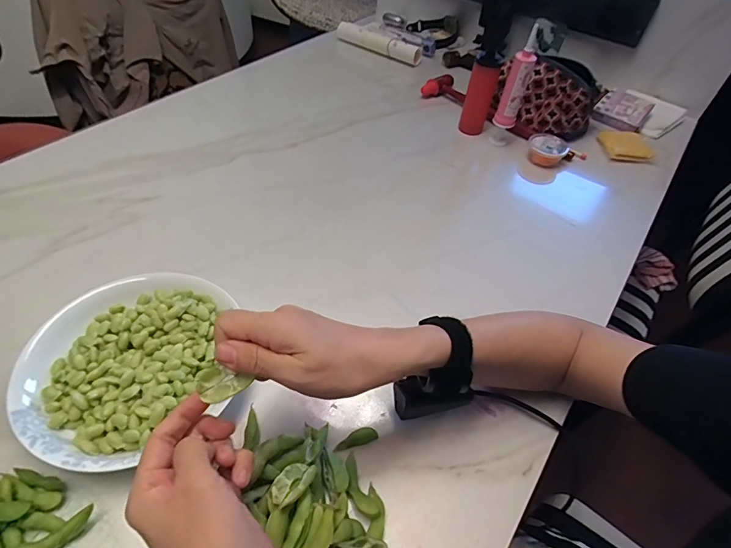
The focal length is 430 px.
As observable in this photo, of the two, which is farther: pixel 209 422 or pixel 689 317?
pixel 689 317

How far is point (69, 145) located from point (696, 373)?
81.5 centimetres

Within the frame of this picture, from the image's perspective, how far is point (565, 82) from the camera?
76.8cm

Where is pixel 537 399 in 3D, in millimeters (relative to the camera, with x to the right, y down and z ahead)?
(172, 126, 431)

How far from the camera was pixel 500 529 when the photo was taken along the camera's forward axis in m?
0.36

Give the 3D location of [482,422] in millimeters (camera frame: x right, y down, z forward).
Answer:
(113, 143, 417)

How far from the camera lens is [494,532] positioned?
35.8 cm

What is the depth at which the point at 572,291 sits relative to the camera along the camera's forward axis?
780mm

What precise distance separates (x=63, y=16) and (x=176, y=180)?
86.3 centimetres

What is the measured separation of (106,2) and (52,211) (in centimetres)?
92.9

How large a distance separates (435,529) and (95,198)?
0.59 m

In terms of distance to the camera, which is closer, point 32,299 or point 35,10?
point 32,299

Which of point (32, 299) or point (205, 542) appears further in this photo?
point (32, 299)

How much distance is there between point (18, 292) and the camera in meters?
0.49

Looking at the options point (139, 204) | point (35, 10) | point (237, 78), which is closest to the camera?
point (139, 204)

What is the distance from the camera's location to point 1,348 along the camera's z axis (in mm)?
443

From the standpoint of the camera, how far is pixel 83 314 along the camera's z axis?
43.4cm

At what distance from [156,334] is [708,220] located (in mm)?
928

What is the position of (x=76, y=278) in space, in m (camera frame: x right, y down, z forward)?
(-0.341, 0.005, 0.509)

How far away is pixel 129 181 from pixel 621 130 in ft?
2.88

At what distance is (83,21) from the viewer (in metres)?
1.15

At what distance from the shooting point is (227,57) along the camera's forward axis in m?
1.46

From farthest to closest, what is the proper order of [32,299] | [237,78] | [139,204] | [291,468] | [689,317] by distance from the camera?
1. [237,78]
2. [689,317]
3. [139,204]
4. [32,299]
5. [291,468]
